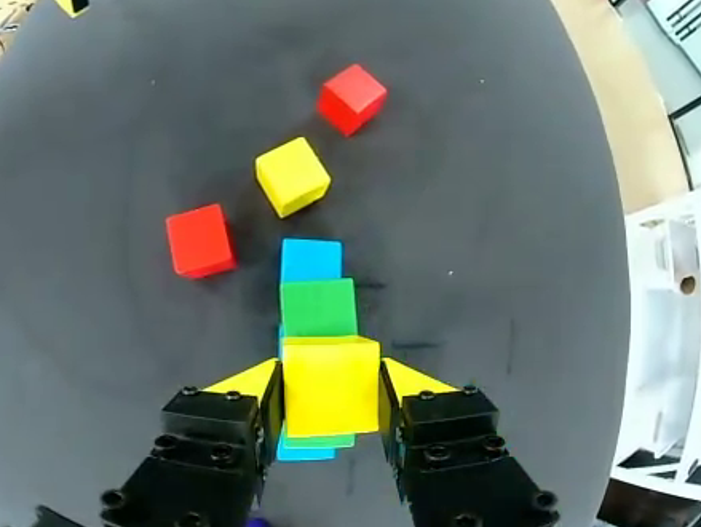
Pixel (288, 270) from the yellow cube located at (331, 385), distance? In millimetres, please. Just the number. 77
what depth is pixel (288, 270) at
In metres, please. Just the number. 0.163
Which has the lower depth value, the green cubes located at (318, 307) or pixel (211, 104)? green cubes located at (318, 307)
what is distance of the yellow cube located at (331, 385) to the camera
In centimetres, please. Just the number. 9.8
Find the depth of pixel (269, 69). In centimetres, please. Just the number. 20.8
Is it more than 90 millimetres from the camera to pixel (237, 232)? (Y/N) Y
